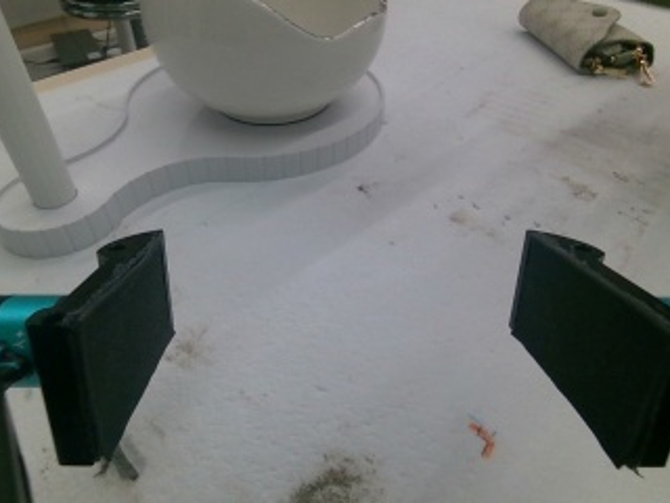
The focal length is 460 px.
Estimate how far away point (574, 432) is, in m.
0.142
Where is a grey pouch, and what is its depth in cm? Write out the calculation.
Position in the image: (574, 26)
Opposite edges: (526, 27), (652, 48)
Size in pixels = sqrt((652 - 526)^2 + (48 - 27)^2) = 128 px
True size ≈ 9.9 cm
Depth = focal length * true size / size in pixels = 460 * 9.9 / 128 = 35.6 cm
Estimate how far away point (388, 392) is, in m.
0.153
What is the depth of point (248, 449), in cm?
13.8
